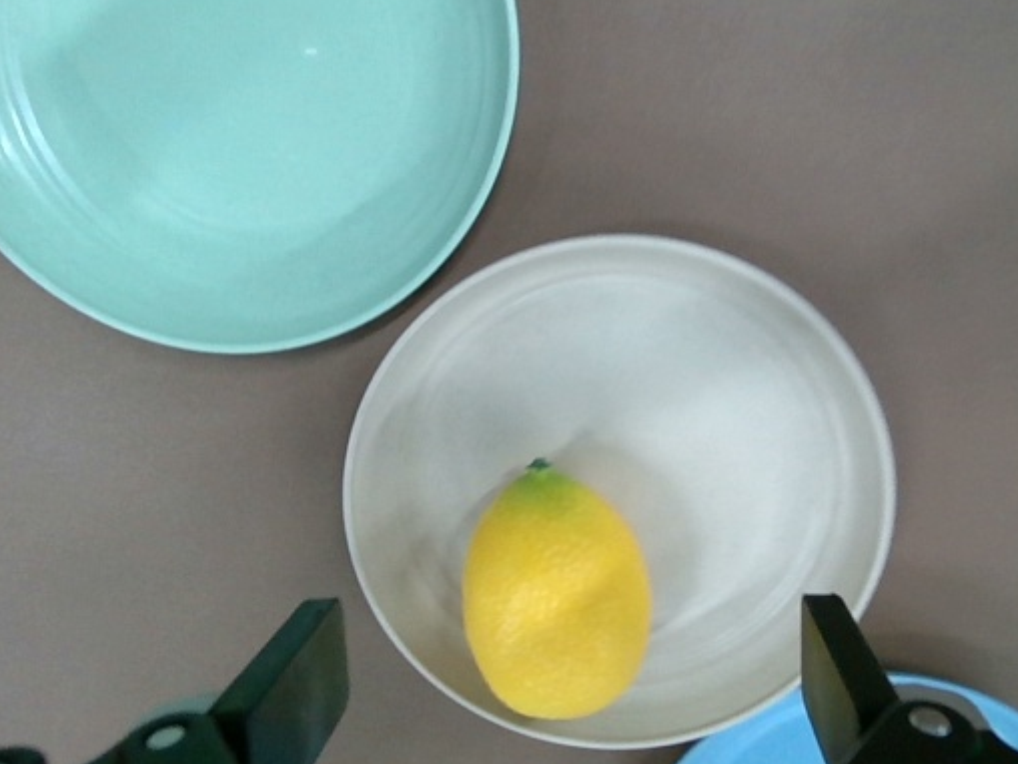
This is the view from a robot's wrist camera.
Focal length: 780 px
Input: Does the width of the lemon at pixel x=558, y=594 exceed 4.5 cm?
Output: Yes
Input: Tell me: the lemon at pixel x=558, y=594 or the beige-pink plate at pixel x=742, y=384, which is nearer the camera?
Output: The lemon
